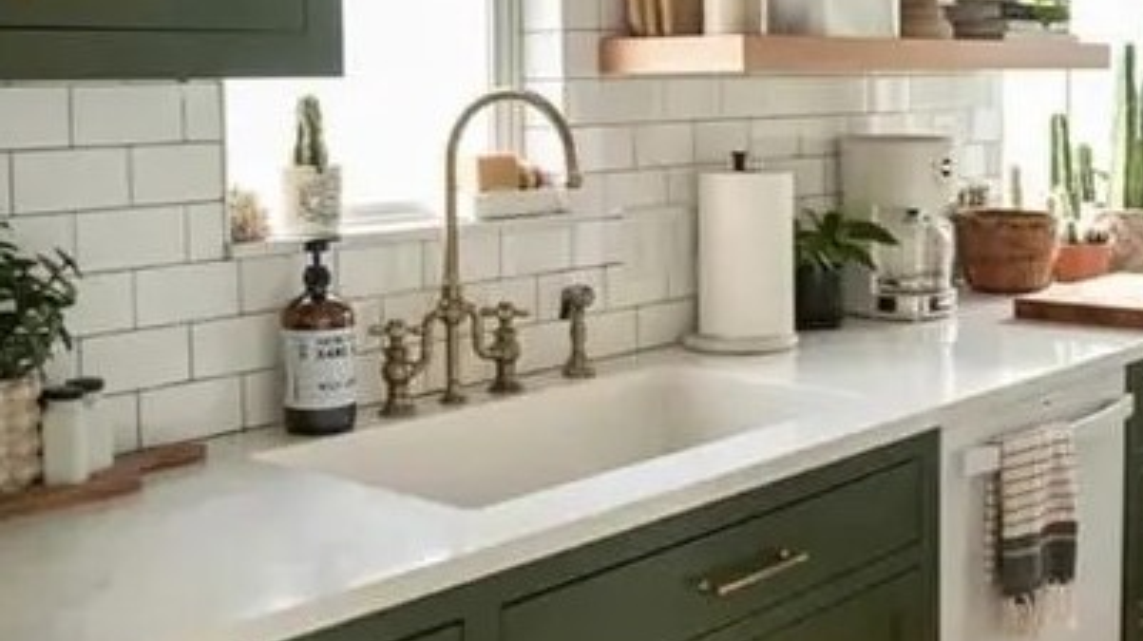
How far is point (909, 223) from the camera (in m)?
3.424
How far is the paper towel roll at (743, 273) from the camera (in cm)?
303.5
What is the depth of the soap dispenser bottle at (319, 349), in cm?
238.1
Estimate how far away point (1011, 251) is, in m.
3.725
